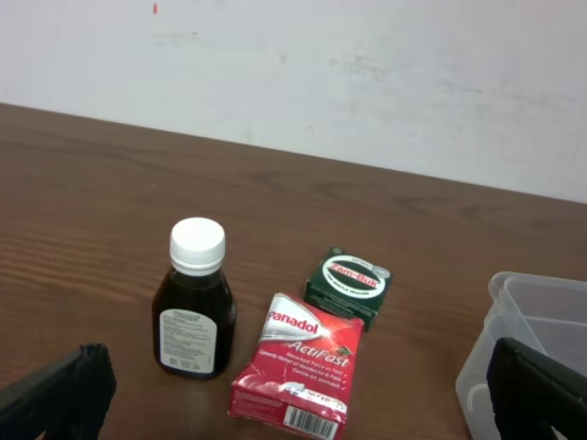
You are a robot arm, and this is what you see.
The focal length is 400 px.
How far is the red Panadol packet near (292, 385) beyond where the jaws currently end, along the gripper axis?
=> 0.098 m.
How far is the box near (346, 286) beyond where the jaws currently end, along the gripper axis?
=> 0.202 m.
to point at the red Panadol packet near (292, 385) how must the gripper move in left right and up down
=> Right by 0.001 m / down by 0.120 m.
which way to nudge the arm for the box near (346, 286), left or right
=> Right.
